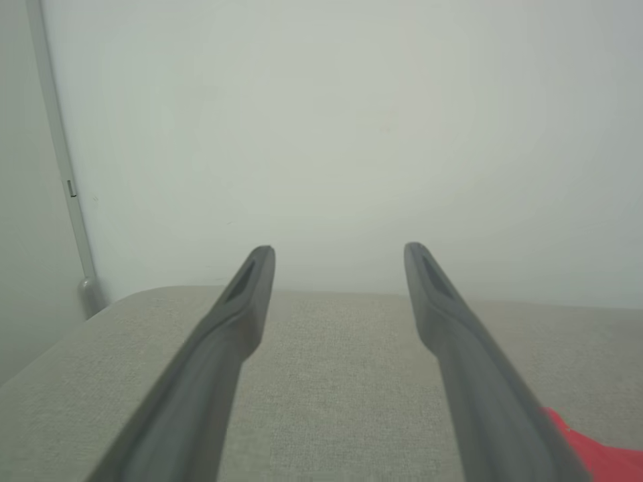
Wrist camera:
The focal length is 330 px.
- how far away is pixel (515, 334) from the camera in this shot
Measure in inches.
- 15.7 in.
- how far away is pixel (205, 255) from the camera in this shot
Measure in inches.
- 30.2 in.
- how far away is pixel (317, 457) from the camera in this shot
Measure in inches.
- 10.2 in.
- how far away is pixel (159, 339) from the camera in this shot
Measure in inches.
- 16.0 in.
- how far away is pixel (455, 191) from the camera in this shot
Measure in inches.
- 24.7 in.
